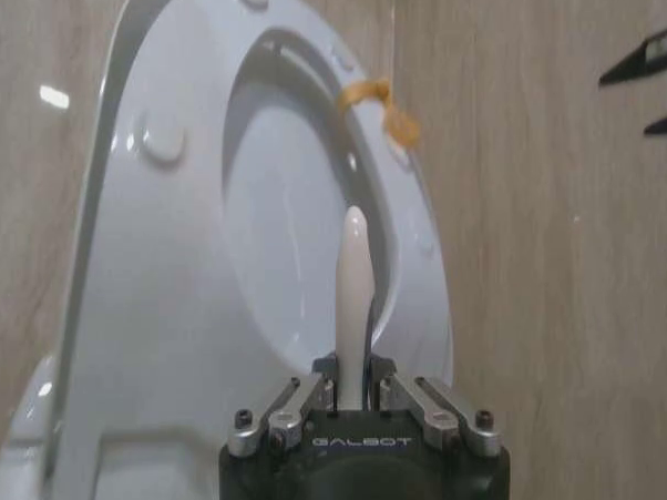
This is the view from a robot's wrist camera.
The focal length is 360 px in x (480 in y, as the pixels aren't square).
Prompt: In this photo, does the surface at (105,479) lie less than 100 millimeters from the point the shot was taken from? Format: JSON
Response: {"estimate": false}

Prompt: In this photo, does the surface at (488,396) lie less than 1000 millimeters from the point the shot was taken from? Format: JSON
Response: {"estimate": true}

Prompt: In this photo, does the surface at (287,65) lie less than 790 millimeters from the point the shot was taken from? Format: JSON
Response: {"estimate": true}

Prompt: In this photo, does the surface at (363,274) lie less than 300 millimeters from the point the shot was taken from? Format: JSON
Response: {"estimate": true}

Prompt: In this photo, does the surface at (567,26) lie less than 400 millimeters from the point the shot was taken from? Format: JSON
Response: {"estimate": false}

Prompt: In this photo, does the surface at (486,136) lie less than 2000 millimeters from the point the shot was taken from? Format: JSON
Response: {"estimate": true}

